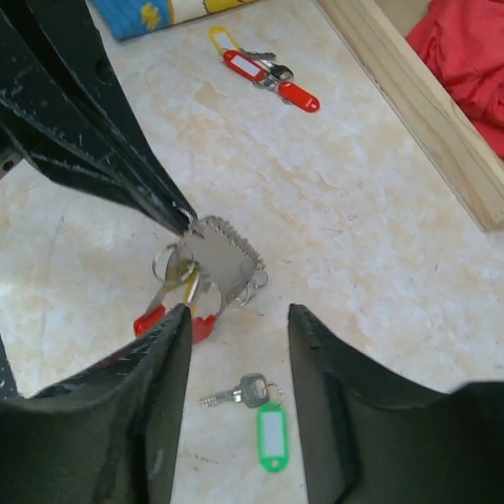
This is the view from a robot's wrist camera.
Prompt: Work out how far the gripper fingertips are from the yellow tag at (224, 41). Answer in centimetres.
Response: Around 39.0 centimetres

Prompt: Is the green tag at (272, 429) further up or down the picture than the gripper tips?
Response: Down

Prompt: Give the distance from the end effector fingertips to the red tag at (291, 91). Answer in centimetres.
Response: Around 34.4 centimetres

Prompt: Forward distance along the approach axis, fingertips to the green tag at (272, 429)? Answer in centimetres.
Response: Around 1.7 centimetres

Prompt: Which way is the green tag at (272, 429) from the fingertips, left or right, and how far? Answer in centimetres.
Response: 1.8 centimetres right

